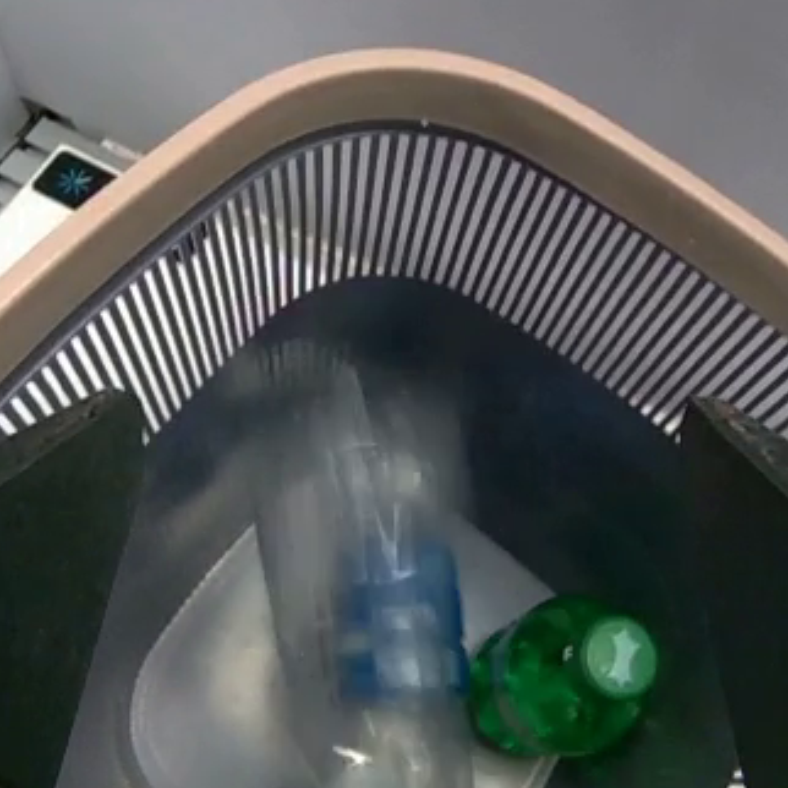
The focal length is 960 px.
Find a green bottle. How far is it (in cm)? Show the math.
Pixel: (561, 681)
Opposite edges: (564, 598), (564, 754)
Span in pixels = 754 - 598 = 156 px
True span ≈ 5.8 cm
Depth = focal length · true span / span in pixels = 960 · 5.8 / 156 = 35.7 cm
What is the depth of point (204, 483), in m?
0.36
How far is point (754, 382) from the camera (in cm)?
30.8
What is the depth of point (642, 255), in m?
0.30
